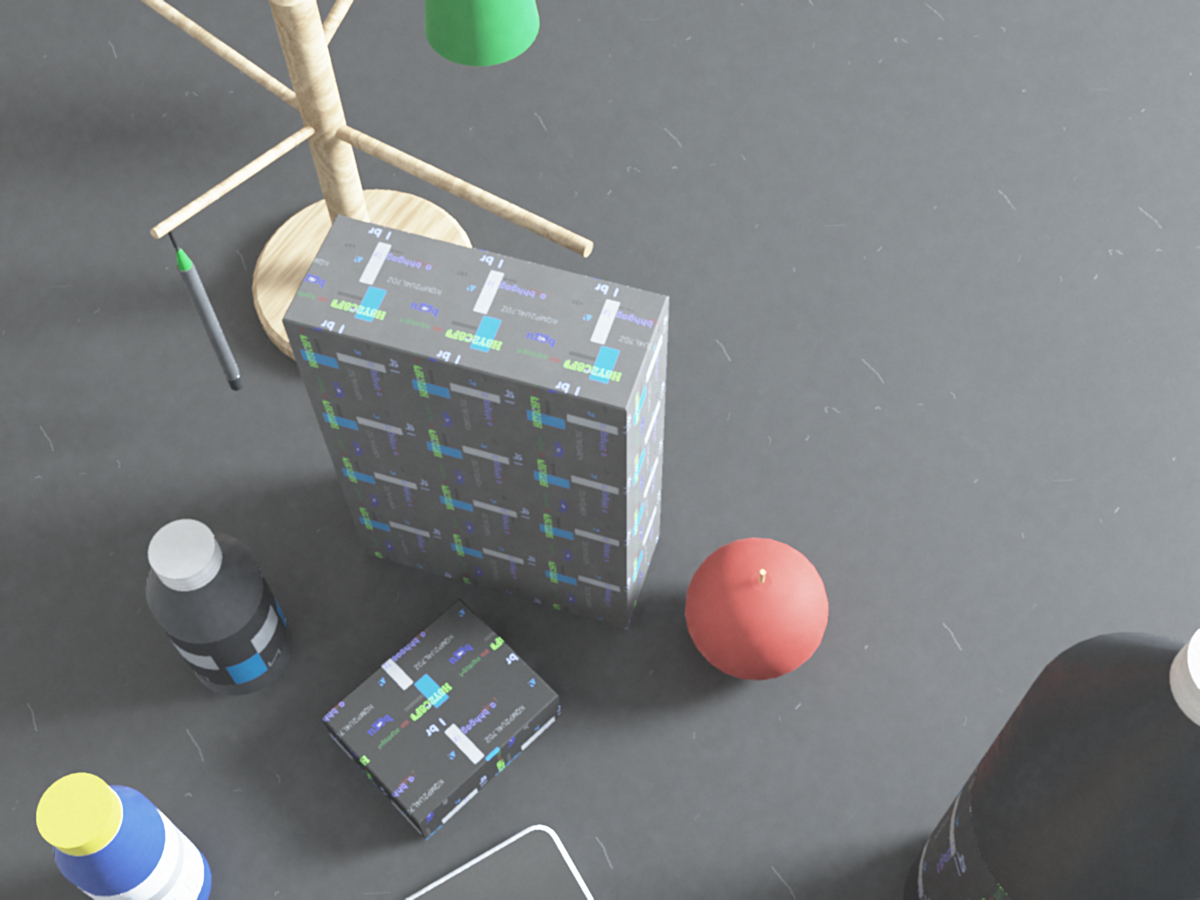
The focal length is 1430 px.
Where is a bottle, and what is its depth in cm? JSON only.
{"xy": [217, 608], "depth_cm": 65.9}
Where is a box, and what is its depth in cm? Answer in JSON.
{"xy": [488, 413], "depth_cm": 59.6}
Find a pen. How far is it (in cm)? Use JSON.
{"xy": [208, 320], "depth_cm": 72.7}
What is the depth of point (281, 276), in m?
0.851
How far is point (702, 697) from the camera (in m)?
0.728
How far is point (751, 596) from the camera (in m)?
0.685
